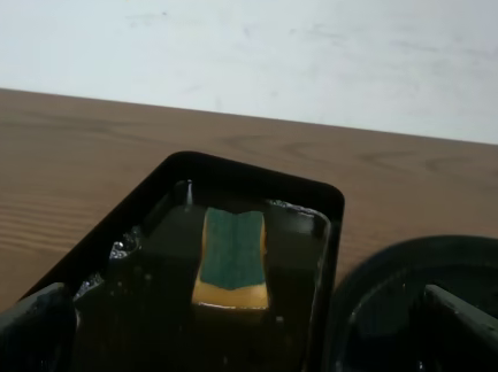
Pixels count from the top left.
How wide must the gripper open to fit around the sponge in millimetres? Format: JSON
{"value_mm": 48}
